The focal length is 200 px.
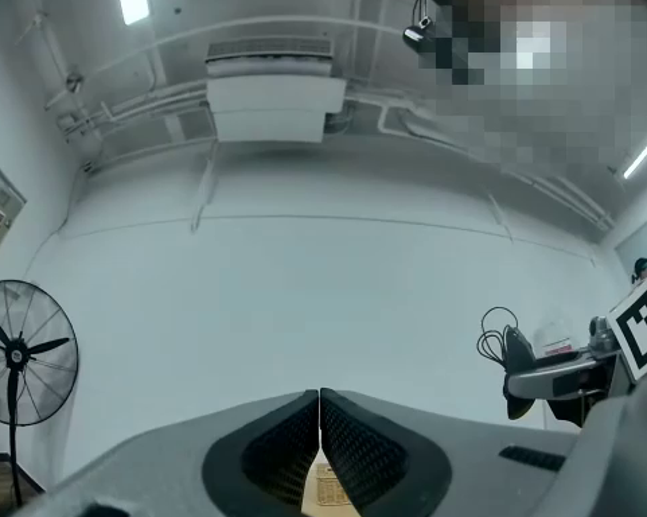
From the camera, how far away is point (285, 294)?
3.263ft

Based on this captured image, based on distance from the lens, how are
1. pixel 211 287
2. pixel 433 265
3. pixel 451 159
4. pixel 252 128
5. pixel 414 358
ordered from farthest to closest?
pixel 451 159
pixel 252 128
pixel 433 265
pixel 211 287
pixel 414 358

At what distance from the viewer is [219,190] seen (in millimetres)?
1408

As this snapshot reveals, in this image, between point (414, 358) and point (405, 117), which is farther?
point (405, 117)

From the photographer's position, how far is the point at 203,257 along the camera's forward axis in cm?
105.7

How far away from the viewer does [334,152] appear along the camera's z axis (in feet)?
6.008

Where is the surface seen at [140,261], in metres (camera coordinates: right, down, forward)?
(-1.122, -0.017, 0.991)

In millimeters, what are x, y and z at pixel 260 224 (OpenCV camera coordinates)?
(-390, -220, 1235)

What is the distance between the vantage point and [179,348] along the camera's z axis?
2.526 feet

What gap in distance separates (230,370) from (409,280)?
1.050 metres

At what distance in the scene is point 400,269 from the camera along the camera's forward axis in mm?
1163

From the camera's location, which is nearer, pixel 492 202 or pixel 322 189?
pixel 322 189

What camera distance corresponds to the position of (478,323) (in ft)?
3.392

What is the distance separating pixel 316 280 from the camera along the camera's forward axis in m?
1.059

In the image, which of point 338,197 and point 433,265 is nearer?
point 433,265

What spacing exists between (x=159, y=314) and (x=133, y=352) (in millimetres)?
242

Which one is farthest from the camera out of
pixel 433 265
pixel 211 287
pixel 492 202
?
pixel 492 202

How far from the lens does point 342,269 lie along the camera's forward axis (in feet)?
3.659

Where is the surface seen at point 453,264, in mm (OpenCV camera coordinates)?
(874, 20, 1254)

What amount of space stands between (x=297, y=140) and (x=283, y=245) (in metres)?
0.943

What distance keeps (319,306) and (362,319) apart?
0.225 metres

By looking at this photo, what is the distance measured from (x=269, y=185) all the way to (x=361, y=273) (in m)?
0.946

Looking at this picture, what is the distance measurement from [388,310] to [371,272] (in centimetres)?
23.0
